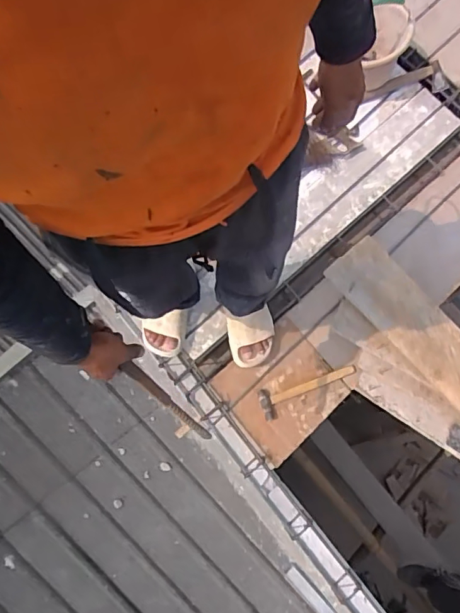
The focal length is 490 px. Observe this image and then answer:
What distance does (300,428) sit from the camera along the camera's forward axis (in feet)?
4.572

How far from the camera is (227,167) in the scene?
0.421 m

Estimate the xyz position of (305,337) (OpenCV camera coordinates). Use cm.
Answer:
(22.3, 9.0, 144.6)

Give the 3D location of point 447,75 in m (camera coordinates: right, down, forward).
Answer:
(0.741, -0.788, 1.676)

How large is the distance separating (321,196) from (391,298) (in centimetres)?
41.3

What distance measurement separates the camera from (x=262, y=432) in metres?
1.364

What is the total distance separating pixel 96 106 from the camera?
0.249 metres

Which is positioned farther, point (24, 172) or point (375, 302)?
point (375, 302)

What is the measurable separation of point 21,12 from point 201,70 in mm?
101

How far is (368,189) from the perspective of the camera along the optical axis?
157.8 centimetres

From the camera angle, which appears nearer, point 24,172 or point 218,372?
point 24,172

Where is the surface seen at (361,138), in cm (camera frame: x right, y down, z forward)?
(42.8, -54.9, 160.1)

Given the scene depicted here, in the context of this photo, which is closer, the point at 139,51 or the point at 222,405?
the point at 139,51

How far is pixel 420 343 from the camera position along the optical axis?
51.73 inches

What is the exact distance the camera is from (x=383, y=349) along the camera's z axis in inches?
53.49

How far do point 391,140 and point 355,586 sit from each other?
53.29 inches

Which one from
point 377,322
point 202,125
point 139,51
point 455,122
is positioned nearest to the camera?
point 139,51

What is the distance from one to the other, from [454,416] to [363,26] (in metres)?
1.092

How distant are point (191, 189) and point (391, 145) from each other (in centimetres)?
136.8

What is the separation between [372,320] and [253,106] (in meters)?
1.058

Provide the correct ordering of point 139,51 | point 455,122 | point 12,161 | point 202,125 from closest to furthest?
point 139,51
point 12,161
point 202,125
point 455,122

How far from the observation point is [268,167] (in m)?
0.564

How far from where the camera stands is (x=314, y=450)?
283.5cm
